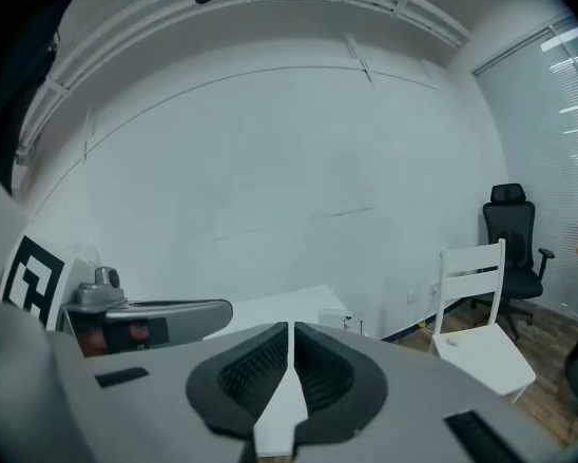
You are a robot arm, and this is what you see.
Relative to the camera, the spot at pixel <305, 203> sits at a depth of 897 millimeters.
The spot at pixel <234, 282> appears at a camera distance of 897 millimeters.
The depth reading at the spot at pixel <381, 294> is 959 millimeters.
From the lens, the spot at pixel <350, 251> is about 926 millimeters away.
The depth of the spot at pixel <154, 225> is 853 millimeters.
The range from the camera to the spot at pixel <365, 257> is 935 millimeters.
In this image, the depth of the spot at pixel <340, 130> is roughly 884 millimeters.
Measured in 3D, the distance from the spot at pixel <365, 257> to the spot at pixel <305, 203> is 506 millimeters.
